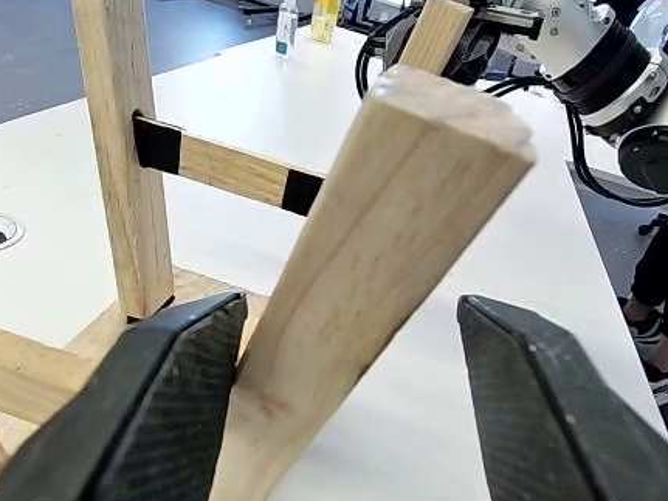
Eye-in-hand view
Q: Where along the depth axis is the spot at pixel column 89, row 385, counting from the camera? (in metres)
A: About 0.063m.
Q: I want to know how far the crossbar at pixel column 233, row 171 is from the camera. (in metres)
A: About 0.217m.
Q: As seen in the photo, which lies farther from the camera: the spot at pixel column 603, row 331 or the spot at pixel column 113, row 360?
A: The spot at pixel column 603, row 331.
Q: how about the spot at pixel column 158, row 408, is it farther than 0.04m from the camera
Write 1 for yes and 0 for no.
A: 1
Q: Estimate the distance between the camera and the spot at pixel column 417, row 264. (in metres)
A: About 0.077m.
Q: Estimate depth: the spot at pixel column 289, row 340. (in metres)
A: About 0.090m.
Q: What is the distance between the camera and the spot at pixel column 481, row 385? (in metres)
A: About 0.080m.
